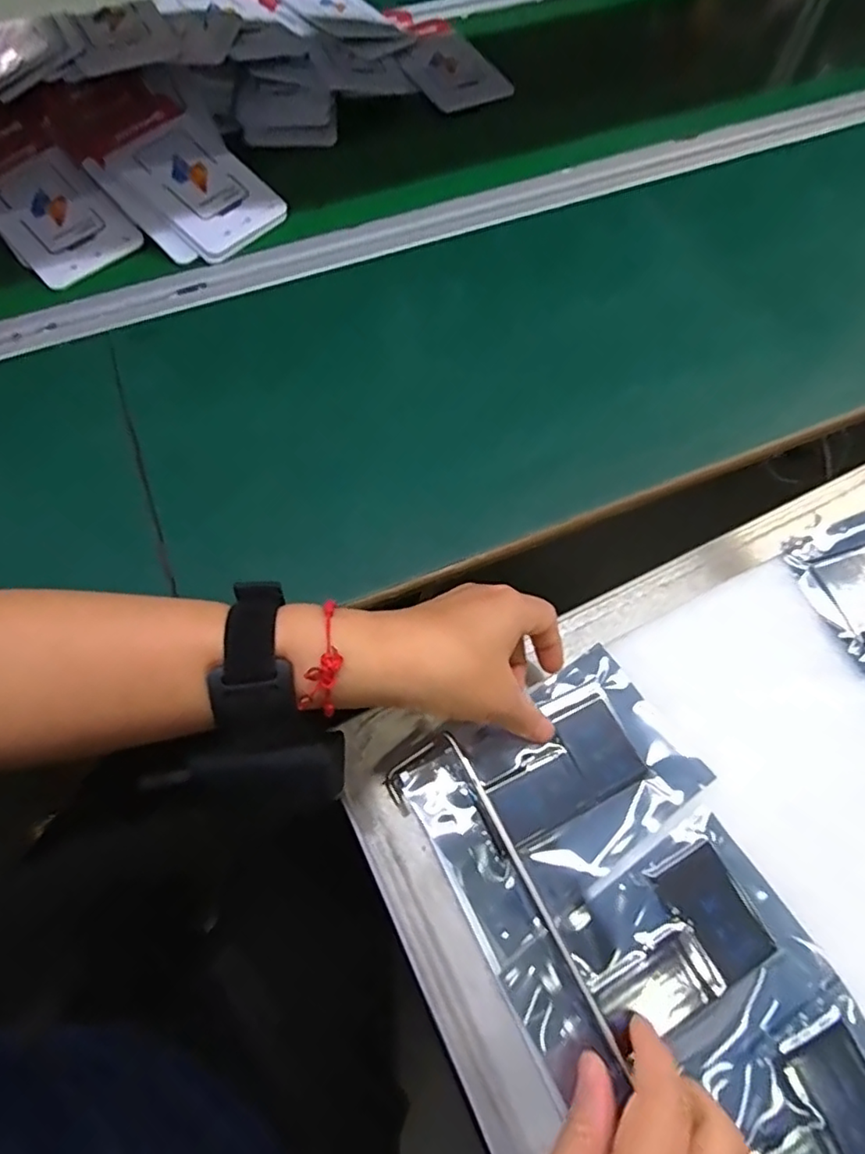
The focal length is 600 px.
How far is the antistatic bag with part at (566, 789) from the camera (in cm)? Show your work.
Edges: (456, 728), (573, 930)
Actual size: about 12.9 cm
Apparent size = sqrt((573 - 456)^2 + (930 - 728)^2) = 233 px
Depth = focal length * actual size / apparent size = 600 * 12.9 / 233 = 33.2 cm
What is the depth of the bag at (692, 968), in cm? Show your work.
Edges: (523, 853), (864, 1111)
Actual size: about 21.0 cm
Apparent size = sqrt((864 - 523)^2 + (1111 - 853)^2) = 428 px
Depth = focal length * actual size / apparent size = 600 * 21.0 / 428 = 29.4 cm
